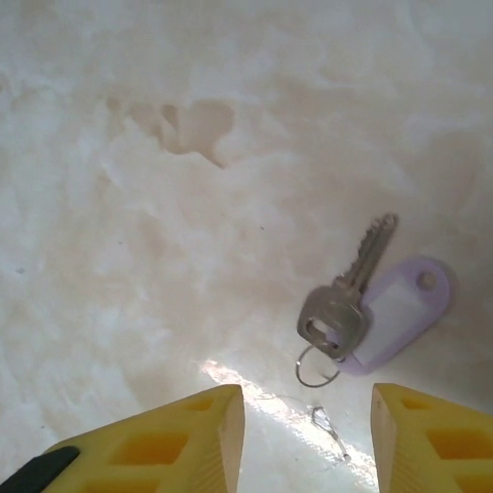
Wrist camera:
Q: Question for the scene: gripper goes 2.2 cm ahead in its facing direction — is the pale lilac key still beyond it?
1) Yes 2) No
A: 1
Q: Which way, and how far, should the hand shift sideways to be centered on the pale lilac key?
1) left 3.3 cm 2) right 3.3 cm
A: 2
